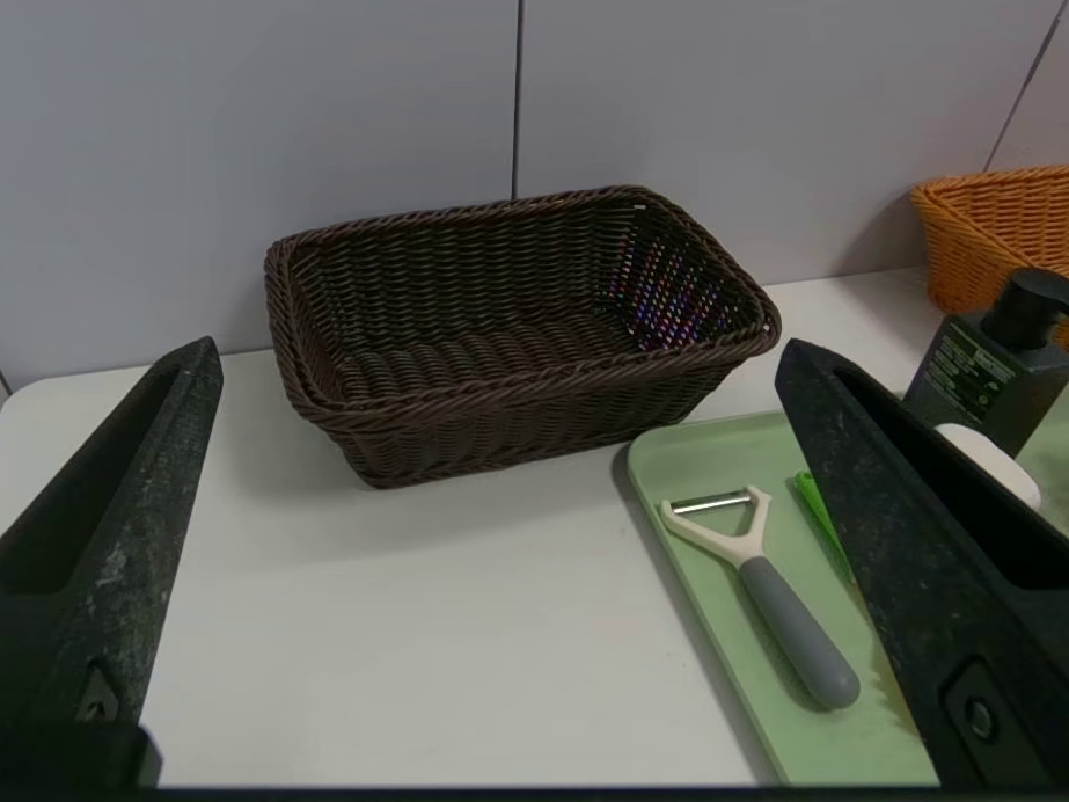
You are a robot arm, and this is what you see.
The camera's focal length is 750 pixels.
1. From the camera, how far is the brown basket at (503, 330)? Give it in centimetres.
59.0 centimetres
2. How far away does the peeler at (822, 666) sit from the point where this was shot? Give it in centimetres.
35.5 centimetres
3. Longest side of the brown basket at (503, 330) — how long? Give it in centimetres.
29.4 centimetres
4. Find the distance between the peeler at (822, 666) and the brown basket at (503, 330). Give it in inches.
12.7 inches
